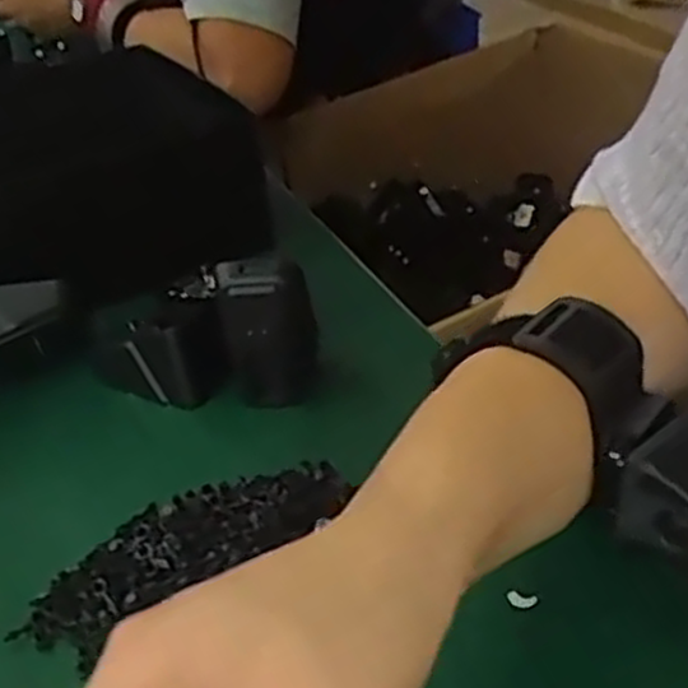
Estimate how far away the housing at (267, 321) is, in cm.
47.4
